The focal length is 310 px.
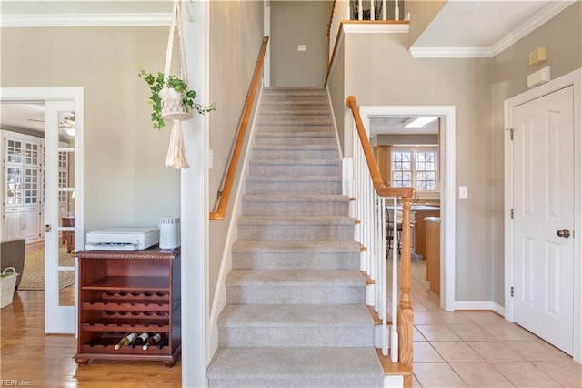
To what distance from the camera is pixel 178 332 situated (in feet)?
7.72

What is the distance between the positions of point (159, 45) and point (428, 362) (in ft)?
11.2

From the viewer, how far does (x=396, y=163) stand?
27.3 feet

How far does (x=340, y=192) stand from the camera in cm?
324

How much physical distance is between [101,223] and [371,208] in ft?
7.70

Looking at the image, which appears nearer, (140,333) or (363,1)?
(140,333)

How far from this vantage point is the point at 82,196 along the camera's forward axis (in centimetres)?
278

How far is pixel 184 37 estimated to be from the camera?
172 centimetres

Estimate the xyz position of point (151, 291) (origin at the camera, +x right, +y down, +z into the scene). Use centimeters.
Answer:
(-104, 72, 232)

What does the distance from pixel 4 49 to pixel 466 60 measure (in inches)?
178

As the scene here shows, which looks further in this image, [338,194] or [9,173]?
[9,173]

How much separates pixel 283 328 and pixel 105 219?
6.19ft

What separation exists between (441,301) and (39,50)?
4687 millimetres

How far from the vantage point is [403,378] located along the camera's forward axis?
1826 millimetres

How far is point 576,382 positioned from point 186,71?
3.12 m

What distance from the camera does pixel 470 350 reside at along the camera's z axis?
8.02 feet

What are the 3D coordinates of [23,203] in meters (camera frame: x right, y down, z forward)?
(-6.31, 0.23, 7.30)

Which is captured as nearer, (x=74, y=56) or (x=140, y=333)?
(x=140, y=333)

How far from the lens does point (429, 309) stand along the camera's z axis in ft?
10.9

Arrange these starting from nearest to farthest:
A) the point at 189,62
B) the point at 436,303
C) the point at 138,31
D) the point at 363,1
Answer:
the point at 189,62
the point at 138,31
the point at 436,303
the point at 363,1

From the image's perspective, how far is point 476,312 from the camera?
3.23m

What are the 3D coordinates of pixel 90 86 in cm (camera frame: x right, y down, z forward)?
(-182, -97, 282)

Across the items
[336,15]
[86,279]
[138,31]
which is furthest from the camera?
[336,15]
